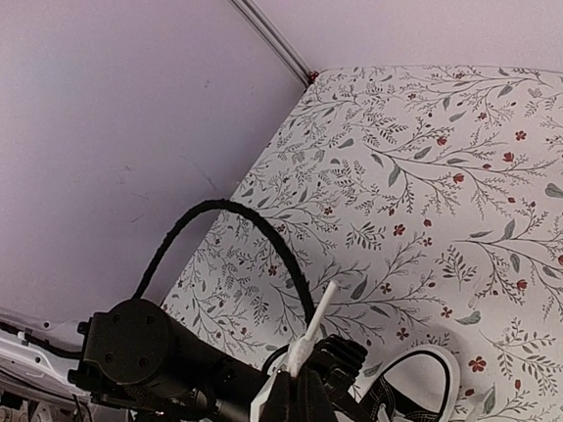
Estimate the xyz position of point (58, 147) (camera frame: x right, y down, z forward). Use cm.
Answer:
(-43.0, -12.2, 53.6)

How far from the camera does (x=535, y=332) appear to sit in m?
0.243

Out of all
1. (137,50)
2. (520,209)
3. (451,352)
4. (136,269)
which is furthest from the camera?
(136,269)

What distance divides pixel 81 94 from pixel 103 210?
9.34 inches

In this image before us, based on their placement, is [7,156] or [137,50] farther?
[137,50]

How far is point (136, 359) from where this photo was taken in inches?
6.83

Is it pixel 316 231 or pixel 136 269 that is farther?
pixel 136 269

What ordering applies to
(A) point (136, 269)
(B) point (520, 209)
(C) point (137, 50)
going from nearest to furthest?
1. (B) point (520, 209)
2. (C) point (137, 50)
3. (A) point (136, 269)

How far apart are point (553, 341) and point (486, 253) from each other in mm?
126

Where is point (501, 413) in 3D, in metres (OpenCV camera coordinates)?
(0.204, 0.190, 0.224)

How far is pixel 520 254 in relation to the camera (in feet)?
0.955

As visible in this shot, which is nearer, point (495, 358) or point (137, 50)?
point (495, 358)

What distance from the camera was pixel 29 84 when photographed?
18.37 inches

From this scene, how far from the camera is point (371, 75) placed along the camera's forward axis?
62.3 centimetres

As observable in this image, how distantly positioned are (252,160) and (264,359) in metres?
0.497

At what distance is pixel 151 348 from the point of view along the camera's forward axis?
0.177 m

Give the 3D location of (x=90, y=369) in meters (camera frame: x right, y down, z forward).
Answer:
(-0.165, 0.135, 0.232)

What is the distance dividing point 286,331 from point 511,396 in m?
0.297

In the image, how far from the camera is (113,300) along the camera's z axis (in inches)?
26.76

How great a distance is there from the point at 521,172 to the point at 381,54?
38.1cm

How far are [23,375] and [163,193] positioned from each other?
57.3 centimetres

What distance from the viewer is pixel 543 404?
0.201 meters

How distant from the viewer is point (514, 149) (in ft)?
1.150
